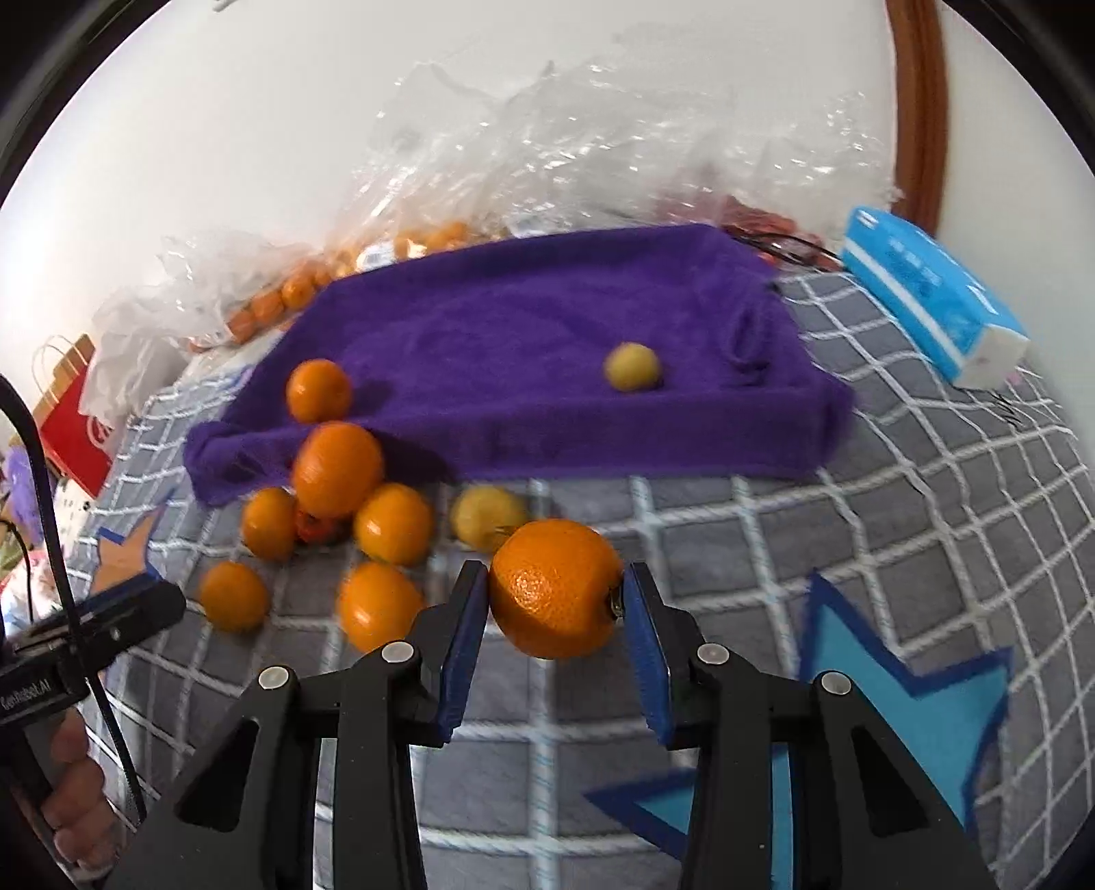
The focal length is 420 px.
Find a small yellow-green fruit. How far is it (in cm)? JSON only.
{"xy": [633, 367], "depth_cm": 19.3}
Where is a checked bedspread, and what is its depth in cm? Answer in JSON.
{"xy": [718, 519], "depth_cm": 15.5}
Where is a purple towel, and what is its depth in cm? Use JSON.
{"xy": [547, 330], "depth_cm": 25.4}
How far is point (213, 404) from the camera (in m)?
0.288
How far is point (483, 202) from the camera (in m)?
0.341
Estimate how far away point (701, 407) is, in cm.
15.1
